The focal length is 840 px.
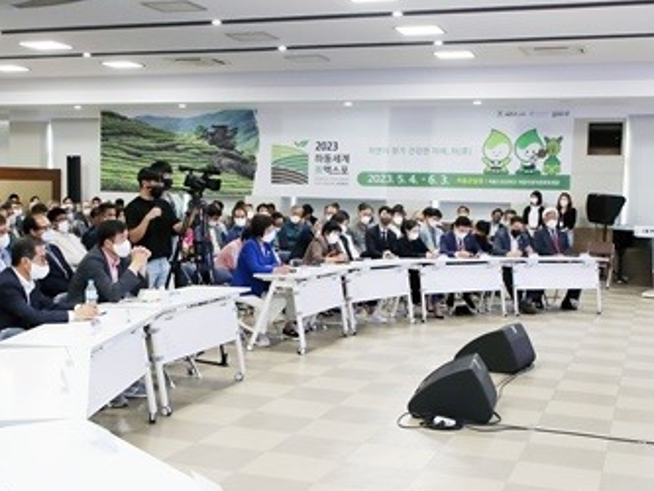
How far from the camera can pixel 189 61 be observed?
1373 cm

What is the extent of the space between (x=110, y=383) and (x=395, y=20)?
21.4 feet

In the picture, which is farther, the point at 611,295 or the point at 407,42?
the point at 611,295

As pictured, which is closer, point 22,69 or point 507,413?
point 507,413

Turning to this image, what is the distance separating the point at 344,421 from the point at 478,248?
6.73m

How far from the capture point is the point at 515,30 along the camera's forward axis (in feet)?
34.7

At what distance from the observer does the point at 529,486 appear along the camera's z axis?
4855mm

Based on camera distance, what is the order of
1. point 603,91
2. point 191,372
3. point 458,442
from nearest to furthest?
point 458,442 < point 191,372 < point 603,91

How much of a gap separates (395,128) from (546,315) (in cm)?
524

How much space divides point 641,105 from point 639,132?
99 centimetres

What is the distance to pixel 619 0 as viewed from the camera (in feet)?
29.4

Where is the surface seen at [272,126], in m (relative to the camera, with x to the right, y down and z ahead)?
(-1.08, -2.29, 16.34)

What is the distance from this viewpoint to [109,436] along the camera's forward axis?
112 inches

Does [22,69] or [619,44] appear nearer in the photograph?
[619,44]

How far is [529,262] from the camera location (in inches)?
451

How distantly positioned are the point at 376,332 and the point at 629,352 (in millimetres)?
2718

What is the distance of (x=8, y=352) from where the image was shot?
416 centimetres

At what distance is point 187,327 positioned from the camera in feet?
21.0

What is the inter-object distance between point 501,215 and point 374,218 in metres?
3.12

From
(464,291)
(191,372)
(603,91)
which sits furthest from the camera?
(603,91)

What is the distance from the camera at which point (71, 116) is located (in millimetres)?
18667

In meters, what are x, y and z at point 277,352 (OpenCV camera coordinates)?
(-0.50, 1.09, 8.52)

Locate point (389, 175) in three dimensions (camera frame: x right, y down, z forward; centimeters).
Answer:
(113, -127, 1574)
